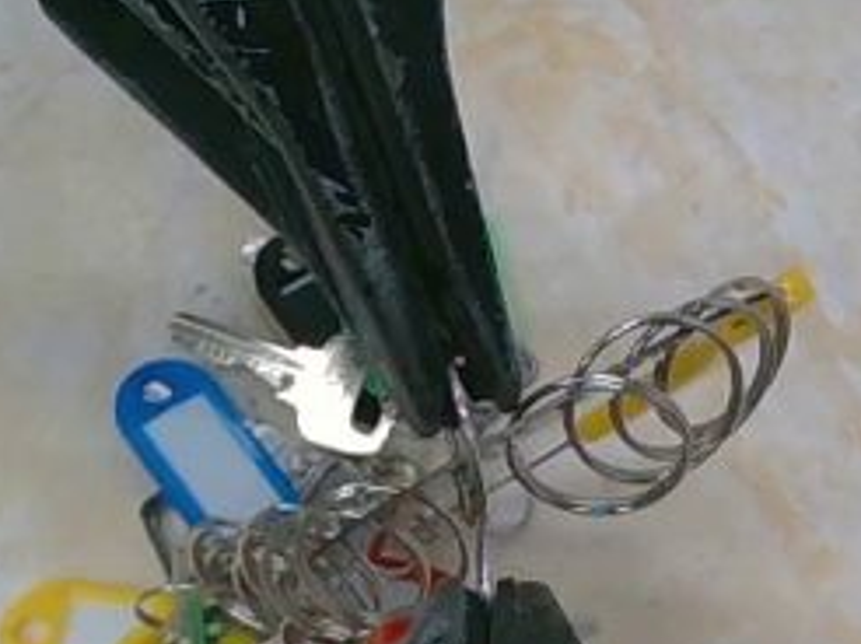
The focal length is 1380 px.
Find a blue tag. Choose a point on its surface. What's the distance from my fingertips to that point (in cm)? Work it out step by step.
Where the fingertips would meet: at (500, 611), depth ≈ 14.9 cm
Blue tag: at (211, 467), depth ≈ 28.0 cm
Ahead = object depth - fingertip depth = 28.0 - 14.9 = 13.1 cm
Right of the fingertips ≈ -6.2 cm
Down from the fingertips ≈ -1.1 cm
Total distance = √(ahead² + right² + down²) = √(13.1² + (-6.2)² + (-1.1)²) = 14.5 cm
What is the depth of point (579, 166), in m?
0.333
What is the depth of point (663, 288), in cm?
32.8
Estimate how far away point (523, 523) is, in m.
0.298
